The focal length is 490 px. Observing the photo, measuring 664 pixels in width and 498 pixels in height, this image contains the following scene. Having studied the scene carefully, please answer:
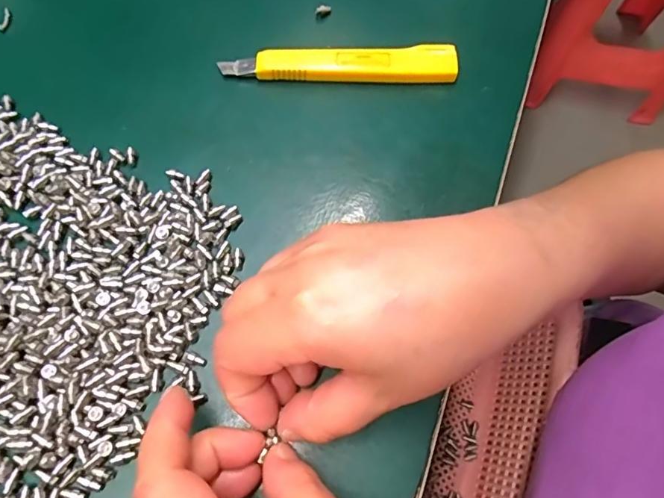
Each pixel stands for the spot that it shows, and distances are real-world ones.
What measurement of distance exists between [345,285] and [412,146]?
12.5 cm

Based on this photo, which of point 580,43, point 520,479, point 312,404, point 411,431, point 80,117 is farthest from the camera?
point 580,43

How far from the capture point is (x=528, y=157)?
1.359m

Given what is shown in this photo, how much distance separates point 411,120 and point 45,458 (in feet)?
0.782

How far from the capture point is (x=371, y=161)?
26.2cm

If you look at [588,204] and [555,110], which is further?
[555,110]

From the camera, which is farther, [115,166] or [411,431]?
[115,166]

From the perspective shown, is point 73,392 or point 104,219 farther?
point 104,219

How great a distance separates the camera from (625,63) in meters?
1.052

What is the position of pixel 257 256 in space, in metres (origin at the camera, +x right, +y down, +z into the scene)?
(-0.038, 0.004, 0.246)

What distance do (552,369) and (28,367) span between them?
1.001 feet

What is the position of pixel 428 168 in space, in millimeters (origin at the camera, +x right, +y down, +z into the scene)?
(52, -43, 261)

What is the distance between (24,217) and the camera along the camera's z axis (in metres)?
0.247

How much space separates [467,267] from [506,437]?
22.2 centimetres

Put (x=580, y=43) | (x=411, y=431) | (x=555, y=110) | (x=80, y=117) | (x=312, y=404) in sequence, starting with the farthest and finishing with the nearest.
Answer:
1. (x=555, y=110)
2. (x=580, y=43)
3. (x=80, y=117)
4. (x=411, y=431)
5. (x=312, y=404)

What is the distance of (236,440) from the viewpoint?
195mm

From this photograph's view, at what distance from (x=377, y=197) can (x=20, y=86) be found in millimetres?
214

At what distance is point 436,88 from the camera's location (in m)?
0.281

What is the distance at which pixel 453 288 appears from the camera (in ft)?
0.544

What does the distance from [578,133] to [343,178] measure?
47.43 inches

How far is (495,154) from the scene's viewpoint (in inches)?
10.50

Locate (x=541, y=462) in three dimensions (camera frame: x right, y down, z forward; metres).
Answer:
(0.105, 0.107, 0.244)

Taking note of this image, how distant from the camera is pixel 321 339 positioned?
0.164 m
